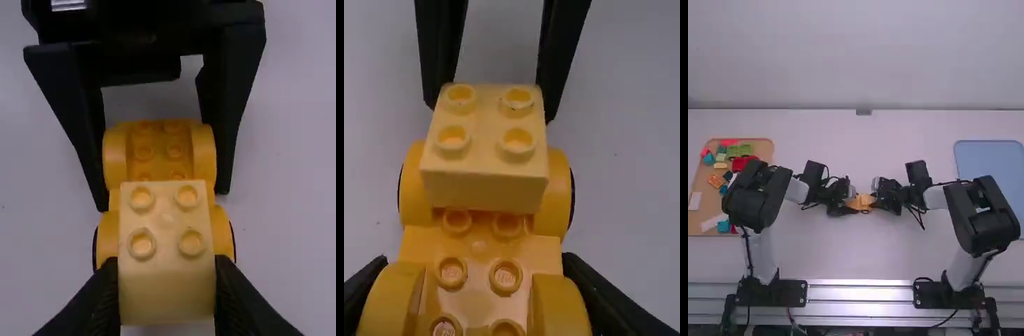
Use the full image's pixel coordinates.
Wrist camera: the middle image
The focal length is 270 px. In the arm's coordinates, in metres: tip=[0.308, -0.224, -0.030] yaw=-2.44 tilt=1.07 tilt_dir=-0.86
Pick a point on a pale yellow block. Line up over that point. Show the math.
Pale yellow block: at (484, 150)
Going straight down, the gripper lands at: (475, 269)
Offset right in the image ≈ 0.004 m
Offset up in the image ≈ 0.019 m
Image right, in the arm's axes = (cos(yaw), sin(yaw)) = (cos(-2.44), sin(-2.44)) = (-0.764, -0.645)
Image up, in the arm's axes = (-sin(yaw), cos(yaw)) = (0.645, -0.764)
Move = offset right * image right + offset up * image up = 0.004 * (-0.764, -0.645) + 0.019 * (0.645, -0.764) = (0.009, -0.017) m
New position = tip + move = (0.308, -0.224) + (0.009, -0.017) = (0.317, -0.241) m
Distance to move = sqrt(0.009^2 + (-0.017)^2) = 0.019 m
Lined up to begin with (within 0.02 m)? 0.019 < 0.02, so yes
